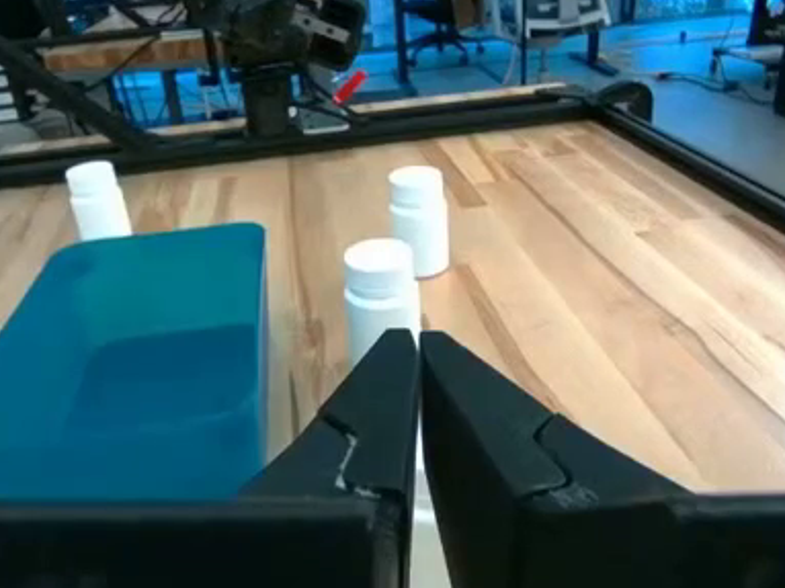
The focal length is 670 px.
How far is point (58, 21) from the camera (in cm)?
121.3
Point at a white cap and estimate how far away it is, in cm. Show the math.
Pixel: (380, 257)
Opposite edges: (345, 268), (412, 268)
Size in pixels = 412 − 345 = 67 px
Physical size ≈ 3.5 cm
Distance = focal length × physical size ÷ size in pixels = 670 × 3.5 ÷ 67 = 35.0 cm
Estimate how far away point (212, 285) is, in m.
0.417
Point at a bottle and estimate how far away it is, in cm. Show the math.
Pixel: (97, 203)
Opposite edges: (72, 208), (121, 195)
Size in pixels = √((121 − 72)² + (208 − 195)²) = 51 px
Physical size ≈ 3.9 cm
Distance = focal length × physical size ÷ size in pixels = 670 × 3.9 ÷ 51 = 51.2 cm
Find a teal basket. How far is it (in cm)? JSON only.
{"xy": [107, 410], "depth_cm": 35.8}
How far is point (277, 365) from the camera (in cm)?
38.6
